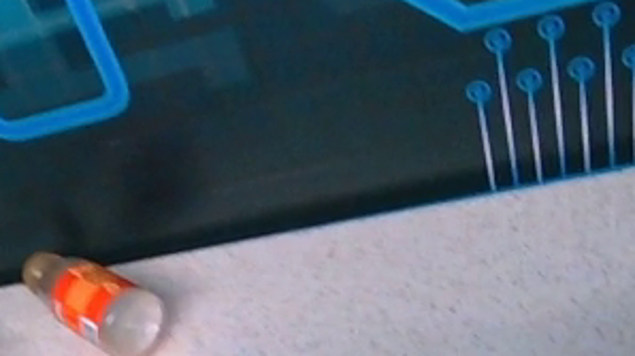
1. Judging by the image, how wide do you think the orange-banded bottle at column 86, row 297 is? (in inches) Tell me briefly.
Somewhere near 2.2 inches.
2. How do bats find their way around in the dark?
Many bats use echolocation, making high-pitched calls and listening for the echoes.
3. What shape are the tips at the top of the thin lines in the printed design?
Small round circles
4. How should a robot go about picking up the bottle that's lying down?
Grip it gently around the middle of its body and lift it slowly so that it doesn't roll or get squashed.
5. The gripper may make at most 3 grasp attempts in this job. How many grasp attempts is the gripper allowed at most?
3 attempts
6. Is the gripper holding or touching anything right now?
No gripper is visible in the photo, and nothing is seen being held.
